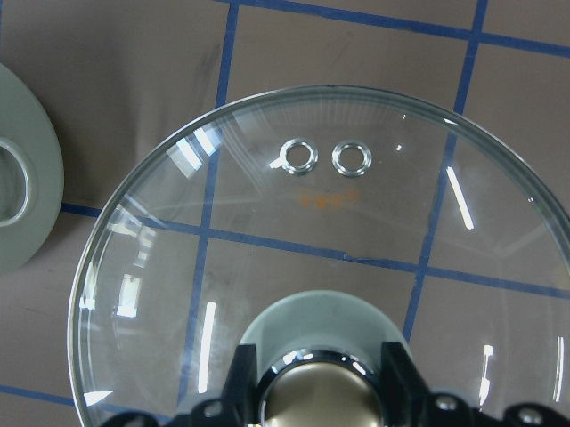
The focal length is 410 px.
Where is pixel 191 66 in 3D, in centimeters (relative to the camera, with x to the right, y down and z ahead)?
(-10.0, -14.5, 41.3)

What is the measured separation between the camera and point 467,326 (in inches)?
16.47

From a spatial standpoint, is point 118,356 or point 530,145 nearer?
point 118,356

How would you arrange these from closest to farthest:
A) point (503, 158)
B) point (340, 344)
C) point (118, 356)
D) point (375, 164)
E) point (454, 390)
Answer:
point (340, 344), point (503, 158), point (118, 356), point (375, 164), point (454, 390)

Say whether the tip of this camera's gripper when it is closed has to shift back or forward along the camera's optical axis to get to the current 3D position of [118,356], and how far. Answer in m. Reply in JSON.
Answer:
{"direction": "forward", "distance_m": 0.053}

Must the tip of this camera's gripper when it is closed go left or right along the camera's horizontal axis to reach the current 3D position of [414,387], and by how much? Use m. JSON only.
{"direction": "right", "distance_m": 0.026}

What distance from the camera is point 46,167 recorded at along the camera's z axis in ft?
1.280

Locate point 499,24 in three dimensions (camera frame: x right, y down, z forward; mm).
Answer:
(199, -178, 390)

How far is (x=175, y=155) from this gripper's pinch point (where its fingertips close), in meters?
0.116

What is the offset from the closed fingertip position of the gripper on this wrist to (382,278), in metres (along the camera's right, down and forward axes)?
(0.087, 0.012, 0.278)

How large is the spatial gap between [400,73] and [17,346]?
20.70 inches

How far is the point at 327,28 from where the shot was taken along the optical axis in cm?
40.0

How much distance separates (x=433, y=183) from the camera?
13.81 inches

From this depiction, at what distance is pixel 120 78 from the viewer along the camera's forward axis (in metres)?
0.419

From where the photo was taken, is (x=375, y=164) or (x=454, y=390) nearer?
(x=375, y=164)

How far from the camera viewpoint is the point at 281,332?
14.8 cm

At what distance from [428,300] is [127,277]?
0.329m

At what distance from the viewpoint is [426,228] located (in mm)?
401

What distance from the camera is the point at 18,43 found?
1.373 feet

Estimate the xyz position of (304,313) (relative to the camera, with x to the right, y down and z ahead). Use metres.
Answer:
(0.005, 0.038, 0.150)

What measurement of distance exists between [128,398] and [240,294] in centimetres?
19.1

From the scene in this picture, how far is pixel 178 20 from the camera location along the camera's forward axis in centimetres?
40.6

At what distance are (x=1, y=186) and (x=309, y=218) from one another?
0.274 meters

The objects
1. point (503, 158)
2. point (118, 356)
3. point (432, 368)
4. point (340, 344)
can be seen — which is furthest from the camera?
point (432, 368)

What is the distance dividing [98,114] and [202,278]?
0.669 feet

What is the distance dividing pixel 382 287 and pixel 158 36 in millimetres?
346

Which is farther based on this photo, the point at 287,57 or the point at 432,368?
the point at 432,368
